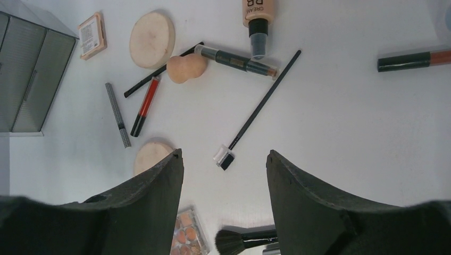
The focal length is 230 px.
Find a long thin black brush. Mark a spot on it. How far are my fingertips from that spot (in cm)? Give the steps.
Where the fingertips would meet: at (224, 153), depth ≈ 14.9 cm
Long thin black brush: at (224, 158), depth ≈ 30.5 cm
Forward = object depth − fingertip depth = 30.5 − 14.9 = 15.6 cm
Right of the fingertips ≈ -0.2 cm
Down from the fingertips ≈ 2.4 cm
Distance = √(forward² + right² + down²) = √(15.6² + (-0.2)² + 2.4²) = 15.8 cm
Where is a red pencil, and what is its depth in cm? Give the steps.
Position in the image: (141, 116)
Edges: (134, 136), (157, 77)
Size in the image = √((157 − 134)² + (136 − 77)²) = 63 px
Physical size ≈ 10.4 cm
Depth = focal length × physical size / size in the image = 230 × 10.4 / 63 = 38.0 cm
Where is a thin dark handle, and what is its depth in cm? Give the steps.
Position in the image: (256, 112)
Edges: (229, 149), (300, 50)
Size in the image = √((300 − 229)² + (149 − 50)²) = 122 px
Physical size ≈ 14.8 cm
Depth = focal length × physical size / size in the image = 230 × 14.8 / 122 = 27.9 cm
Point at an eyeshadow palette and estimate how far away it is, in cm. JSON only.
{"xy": [188, 240], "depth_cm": 32.8}
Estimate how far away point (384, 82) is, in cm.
22.6
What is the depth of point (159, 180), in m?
0.095
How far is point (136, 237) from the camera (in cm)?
7.0
